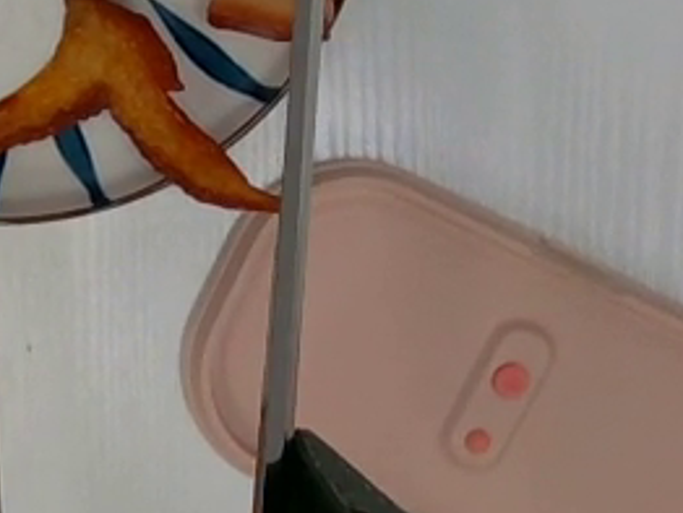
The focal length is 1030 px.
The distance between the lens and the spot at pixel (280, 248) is 30.3 cm.
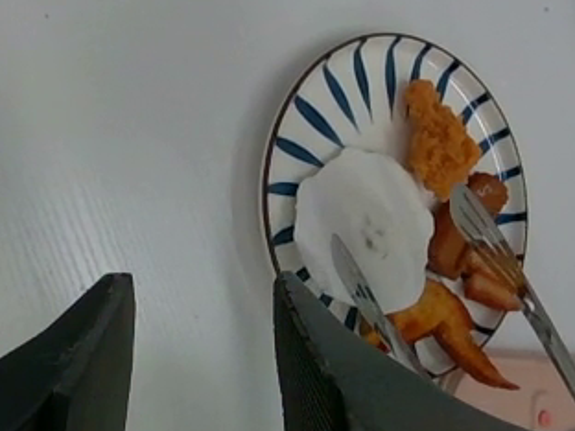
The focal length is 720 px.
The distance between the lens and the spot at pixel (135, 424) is 34.5 cm.
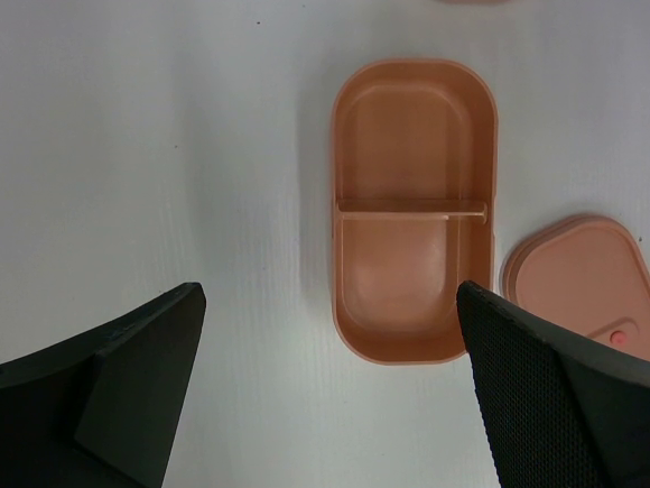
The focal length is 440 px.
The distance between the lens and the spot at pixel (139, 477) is 10.3 cm.
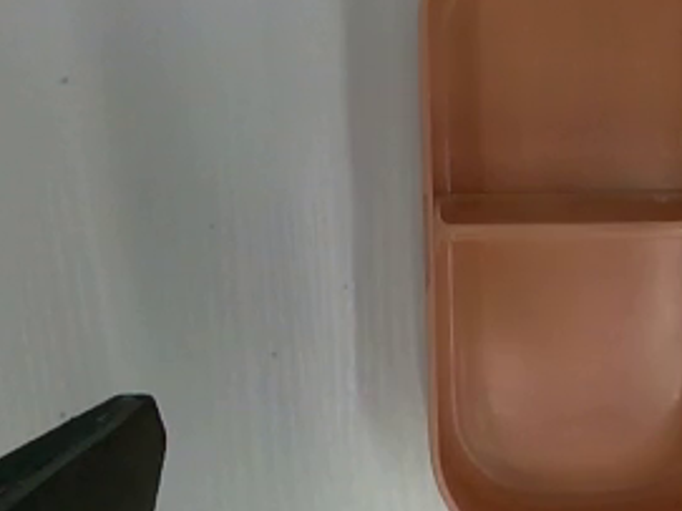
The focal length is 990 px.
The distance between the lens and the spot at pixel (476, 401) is 30.3 cm.
